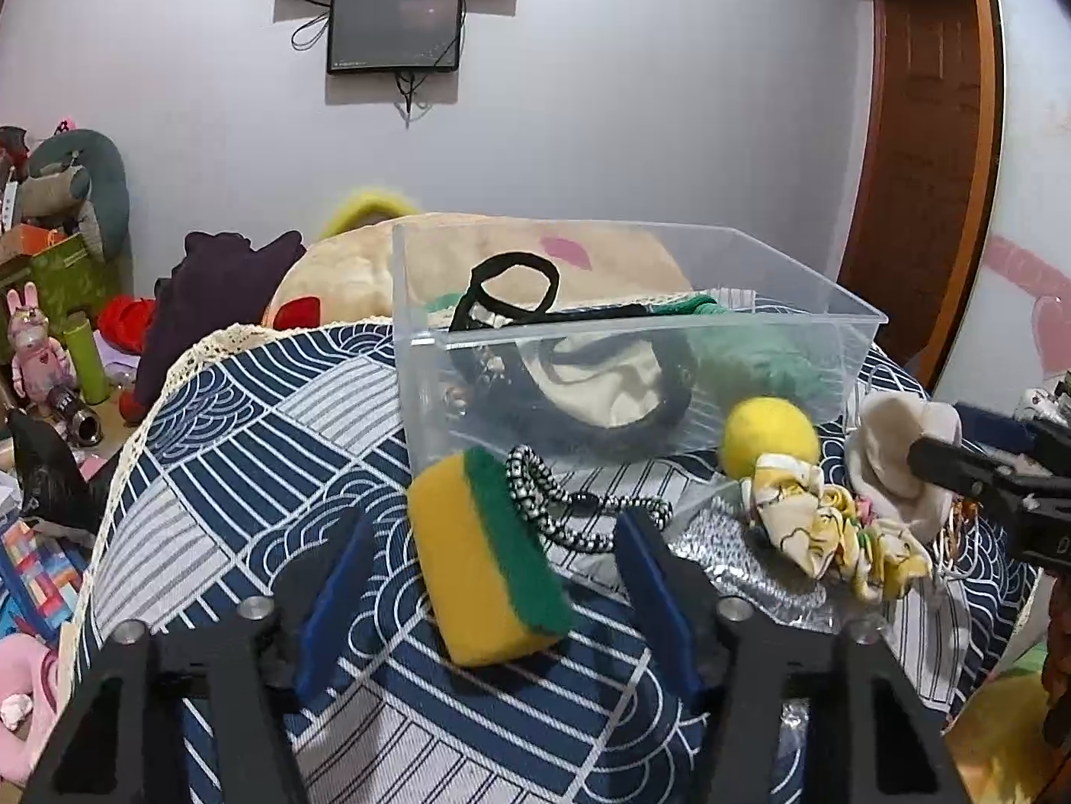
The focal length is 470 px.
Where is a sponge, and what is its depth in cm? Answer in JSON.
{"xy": [501, 604], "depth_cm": 11.5}
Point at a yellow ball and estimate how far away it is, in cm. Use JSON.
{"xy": [763, 425], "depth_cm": 17.3}
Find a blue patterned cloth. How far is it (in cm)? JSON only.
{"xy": [543, 773], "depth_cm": 10.0}
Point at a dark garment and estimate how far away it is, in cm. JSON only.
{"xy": [221, 284], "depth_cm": 60.6}
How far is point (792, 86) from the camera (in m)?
1.347
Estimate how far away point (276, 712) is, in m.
0.053
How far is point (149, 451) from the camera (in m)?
0.211
